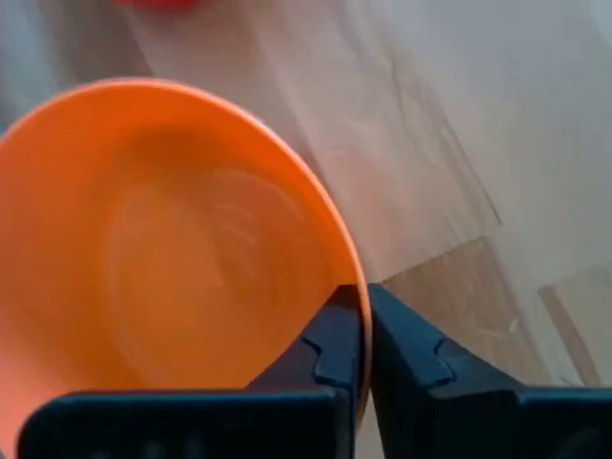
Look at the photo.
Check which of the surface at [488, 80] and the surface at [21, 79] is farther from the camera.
surface at [21, 79]
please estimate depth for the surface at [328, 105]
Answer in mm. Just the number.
142
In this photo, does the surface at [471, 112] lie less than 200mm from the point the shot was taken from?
yep
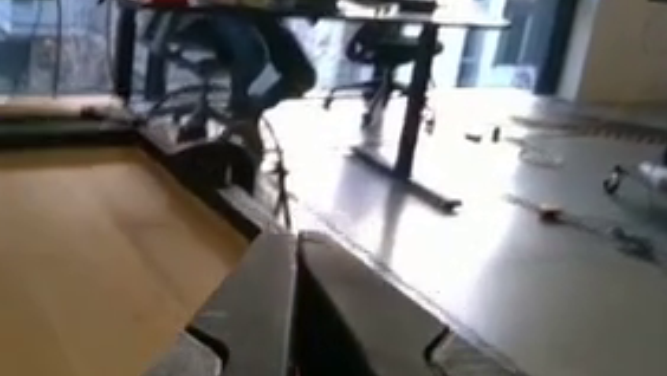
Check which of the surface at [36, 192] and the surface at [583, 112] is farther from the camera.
surface at [583, 112]
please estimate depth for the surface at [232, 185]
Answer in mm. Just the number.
715
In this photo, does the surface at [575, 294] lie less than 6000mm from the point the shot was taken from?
yep
